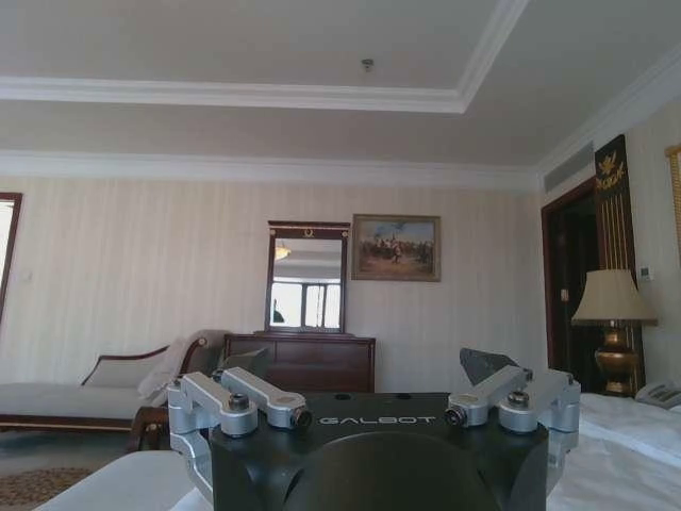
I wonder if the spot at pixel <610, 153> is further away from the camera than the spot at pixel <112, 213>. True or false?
False
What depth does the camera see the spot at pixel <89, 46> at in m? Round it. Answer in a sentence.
In camera coordinates, the spot at pixel <89, 46> has a depth of 2.6 m.
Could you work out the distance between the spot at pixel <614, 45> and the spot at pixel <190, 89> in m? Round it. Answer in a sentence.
The spot at pixel <614, 45> and the spot at pixel <190, 89> are 2.7 m apart.
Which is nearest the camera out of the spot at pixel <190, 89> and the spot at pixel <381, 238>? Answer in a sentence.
Between the spot at pixel <190, 89> and the spot at pixel <381, 238>, the one closer to the camera is the spot at pixel <190, 89>.
